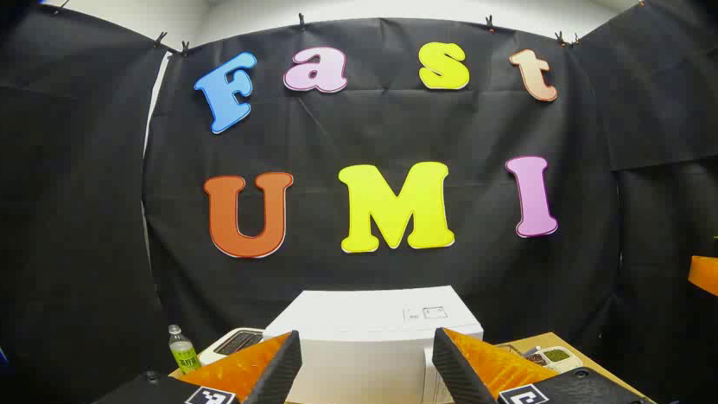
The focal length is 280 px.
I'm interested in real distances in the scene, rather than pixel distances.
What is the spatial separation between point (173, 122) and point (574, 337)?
1754 mm

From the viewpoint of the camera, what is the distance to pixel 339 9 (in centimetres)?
87.2

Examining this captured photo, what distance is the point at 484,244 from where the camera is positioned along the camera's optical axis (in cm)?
77.0

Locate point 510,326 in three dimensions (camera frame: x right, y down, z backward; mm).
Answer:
(501, 470, -734)

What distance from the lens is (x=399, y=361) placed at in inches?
15.39

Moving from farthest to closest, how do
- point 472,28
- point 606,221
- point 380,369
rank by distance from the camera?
point 472,28
point 606,221
point 380,369

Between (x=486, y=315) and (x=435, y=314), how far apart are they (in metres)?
0.42

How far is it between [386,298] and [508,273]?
0.44 m

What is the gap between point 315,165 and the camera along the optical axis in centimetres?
83.0

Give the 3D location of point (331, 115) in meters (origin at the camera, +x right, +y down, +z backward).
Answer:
(-0.091, -0.315, -0.845)

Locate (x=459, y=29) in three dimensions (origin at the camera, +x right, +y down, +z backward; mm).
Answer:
(391, -797, -860)

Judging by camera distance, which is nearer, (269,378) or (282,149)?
(269,378)

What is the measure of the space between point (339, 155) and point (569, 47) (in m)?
1.25

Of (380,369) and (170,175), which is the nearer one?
(380,369)

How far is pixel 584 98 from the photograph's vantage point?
78.0cm

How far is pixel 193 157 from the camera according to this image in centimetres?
81.0

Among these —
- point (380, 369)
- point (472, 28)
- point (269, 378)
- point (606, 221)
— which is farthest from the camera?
point (472, 28)

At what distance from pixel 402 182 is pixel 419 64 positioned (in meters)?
0.49

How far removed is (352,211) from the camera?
812 mm

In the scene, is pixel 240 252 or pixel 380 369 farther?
pixel 240 252

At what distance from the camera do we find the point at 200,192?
2.626ft

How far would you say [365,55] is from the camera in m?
0.86

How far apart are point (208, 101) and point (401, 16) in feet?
2.72
